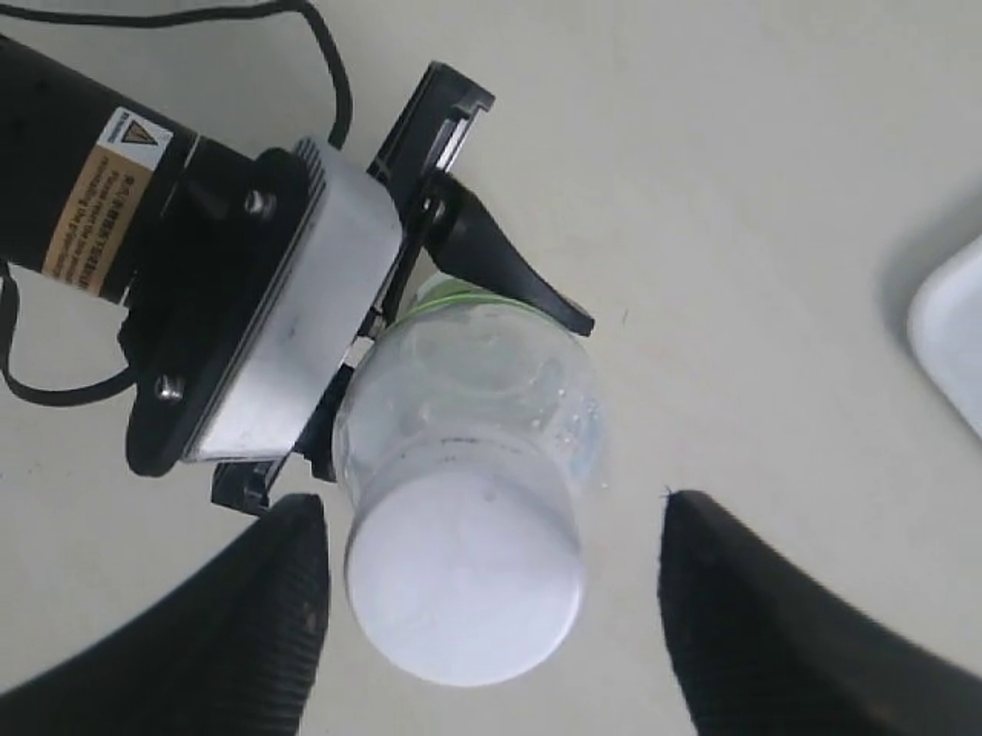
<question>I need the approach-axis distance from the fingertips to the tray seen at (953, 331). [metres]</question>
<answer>About 0.219 metres, forward only.</answer>
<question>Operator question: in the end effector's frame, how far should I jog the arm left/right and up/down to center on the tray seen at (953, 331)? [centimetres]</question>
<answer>Shift 21.0 centimetres right and 4.3 centimetres down.</answer>
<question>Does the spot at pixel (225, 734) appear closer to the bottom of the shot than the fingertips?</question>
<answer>Yes.</answer>
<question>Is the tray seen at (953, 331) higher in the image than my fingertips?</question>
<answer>Yes.</answer>
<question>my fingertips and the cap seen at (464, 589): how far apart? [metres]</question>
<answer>roughly 0.008 metres</answer>
